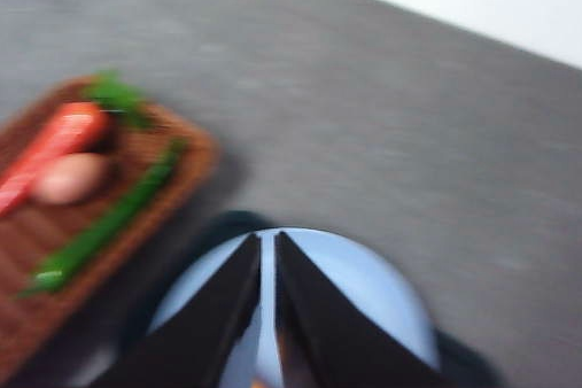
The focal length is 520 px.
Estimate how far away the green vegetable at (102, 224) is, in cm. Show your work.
Actual size ~ 17.9 cm
Opposite edges: (33, 293), (185, 144)
Size in the image = sqrt((185 - 33)**2 + (293 - 144)**2) = 213 px
Depth = focal length * actual size / size in the image = 520 * 17.9 / 213 = 43.7 cm
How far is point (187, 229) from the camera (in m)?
0.486
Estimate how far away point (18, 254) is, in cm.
46.7
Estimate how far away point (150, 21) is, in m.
0.712
